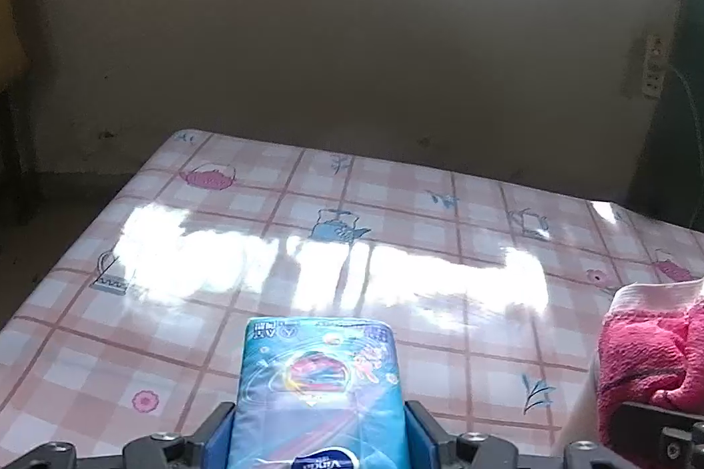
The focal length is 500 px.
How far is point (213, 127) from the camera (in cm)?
117.0
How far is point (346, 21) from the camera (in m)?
1.00
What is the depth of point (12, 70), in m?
0.85
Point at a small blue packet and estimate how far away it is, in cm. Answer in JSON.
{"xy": [316, 467], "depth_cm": 12.4}
